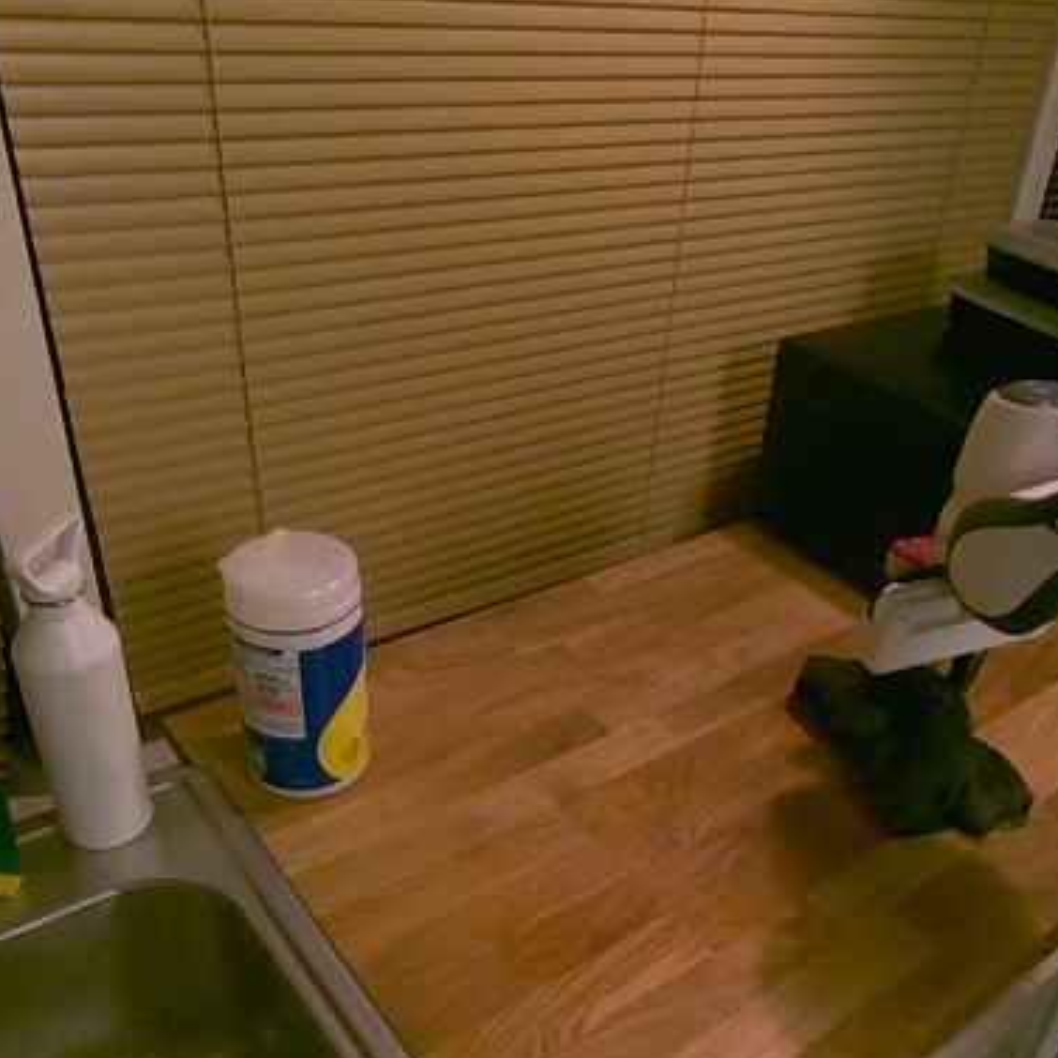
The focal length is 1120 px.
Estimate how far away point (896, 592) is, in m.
0.912
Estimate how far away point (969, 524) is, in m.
0.780
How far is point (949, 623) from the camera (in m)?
0.947
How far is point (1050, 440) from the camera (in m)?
0.816
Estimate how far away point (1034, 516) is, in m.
0.736
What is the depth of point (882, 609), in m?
0.919
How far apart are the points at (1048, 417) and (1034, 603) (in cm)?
15.3
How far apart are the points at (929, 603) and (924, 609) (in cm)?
0.7
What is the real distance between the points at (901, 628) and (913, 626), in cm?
1.4
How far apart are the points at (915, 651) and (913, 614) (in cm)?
4.6
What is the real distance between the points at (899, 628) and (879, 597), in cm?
3.3
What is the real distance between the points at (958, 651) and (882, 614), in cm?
9.9
